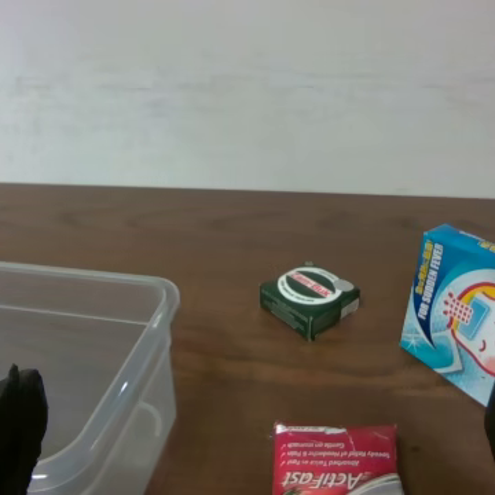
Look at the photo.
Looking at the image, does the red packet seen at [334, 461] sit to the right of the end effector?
yes
